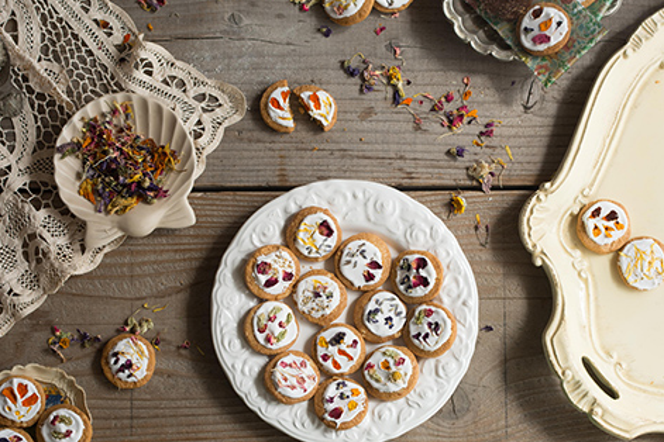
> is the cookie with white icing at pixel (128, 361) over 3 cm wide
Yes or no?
yes
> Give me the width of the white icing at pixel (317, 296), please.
From the image, the width of the white icing at pixel (317, 296) is estimated at 4.6 cm.
